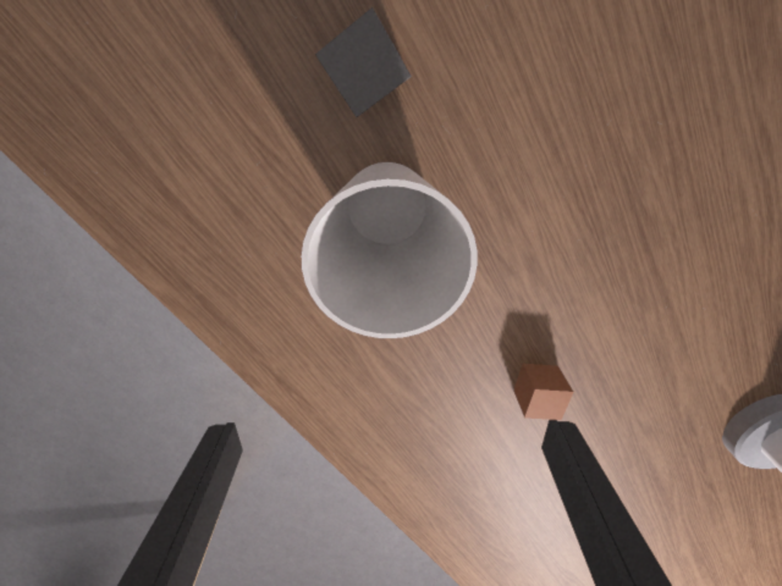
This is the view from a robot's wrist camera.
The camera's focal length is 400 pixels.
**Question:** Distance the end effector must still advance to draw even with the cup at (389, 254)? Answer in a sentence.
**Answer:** Counting only the direction the gripper points, the cup at (389, 254) is ahead of the jaw tips by 18.6 centimeters.

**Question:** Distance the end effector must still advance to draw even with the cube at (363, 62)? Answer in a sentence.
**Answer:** Counting only the direction the gripper points, the cube at (363, 62) is ahead of the jaw tips by 17.0 centimeters.

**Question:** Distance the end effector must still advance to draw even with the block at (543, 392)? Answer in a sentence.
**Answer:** Counting only the direction the gripper points, the block at (543, 392) is ahead of the jaw tips by 17.2 centimeters.

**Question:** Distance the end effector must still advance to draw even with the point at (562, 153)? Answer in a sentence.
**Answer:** Counting only the direction the gripper points, the point at (562, 153) is ahead of the jaw tips by 20.9 centimeters.

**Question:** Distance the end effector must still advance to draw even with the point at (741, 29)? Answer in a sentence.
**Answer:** Counting only the direction the gripper points, the point at (741, 29) is ahead of the jaw tips by 21.1 centimeters.

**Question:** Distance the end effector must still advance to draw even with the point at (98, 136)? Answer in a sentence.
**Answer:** Counting only the direction the gripper points, the point at (98, 136) is ahead of the jaw tips by 20.4 centimeters.

